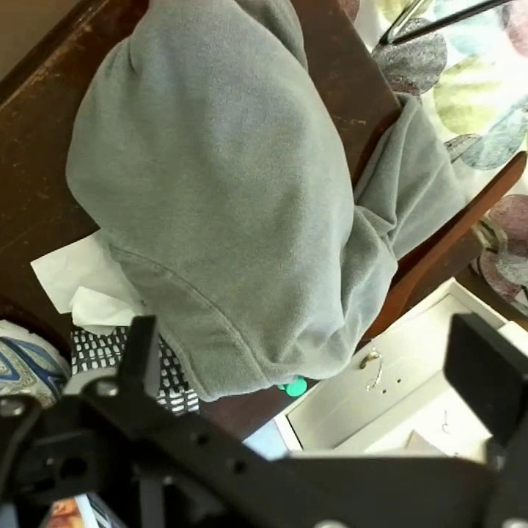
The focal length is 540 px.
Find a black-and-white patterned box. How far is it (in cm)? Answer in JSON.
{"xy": [98, 350], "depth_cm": 57.5}
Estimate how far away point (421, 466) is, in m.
0.093
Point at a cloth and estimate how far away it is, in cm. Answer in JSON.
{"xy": [216, 182], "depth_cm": 42.4}
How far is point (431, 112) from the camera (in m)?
0.964
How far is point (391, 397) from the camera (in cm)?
95.6
